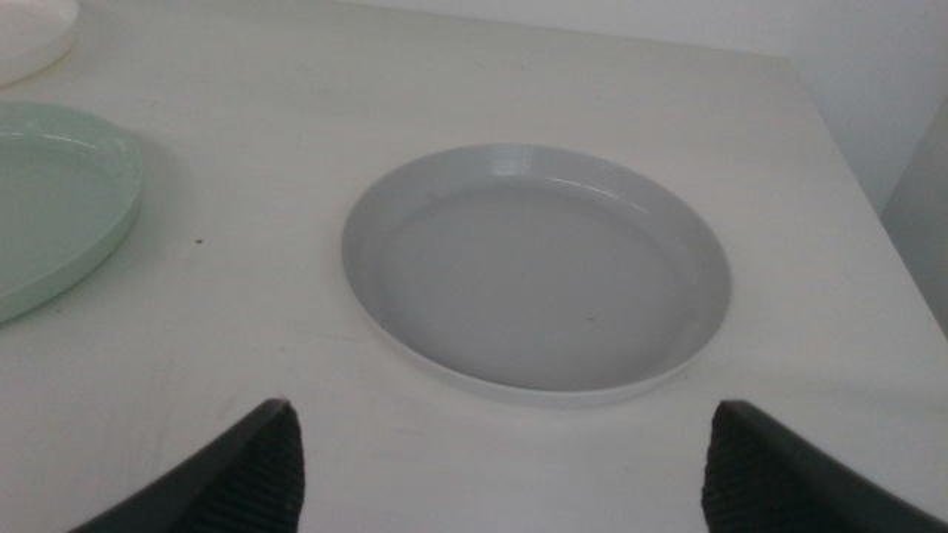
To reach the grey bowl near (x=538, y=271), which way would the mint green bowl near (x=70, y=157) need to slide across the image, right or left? Right.
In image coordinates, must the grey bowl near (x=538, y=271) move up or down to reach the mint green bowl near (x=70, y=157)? Up.
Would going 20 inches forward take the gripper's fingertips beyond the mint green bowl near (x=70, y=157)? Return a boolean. True
